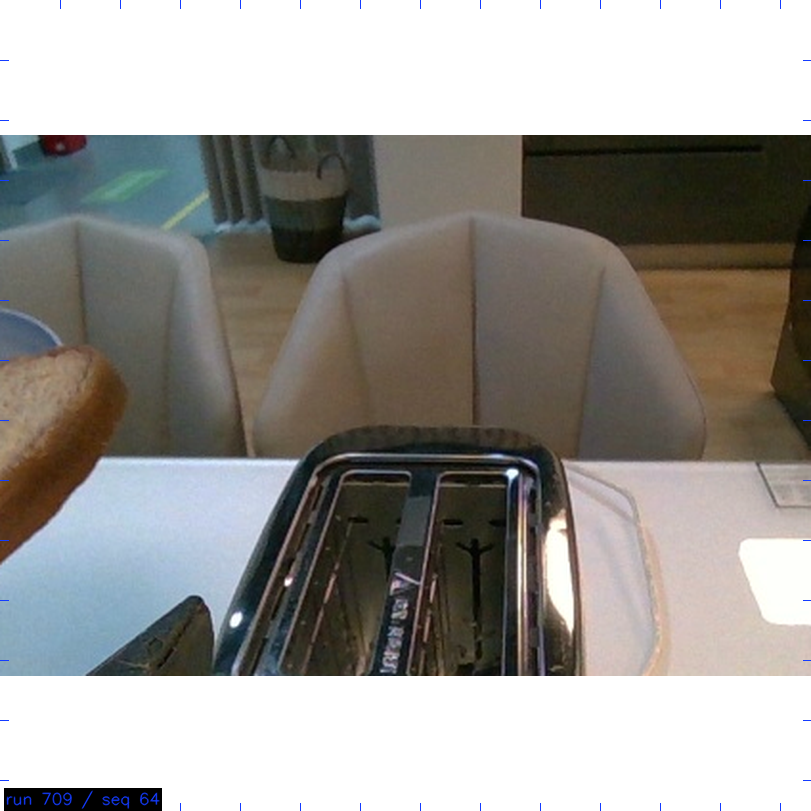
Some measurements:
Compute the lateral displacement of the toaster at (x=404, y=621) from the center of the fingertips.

3.3 cm to the left

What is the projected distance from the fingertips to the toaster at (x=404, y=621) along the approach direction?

17.3 cm

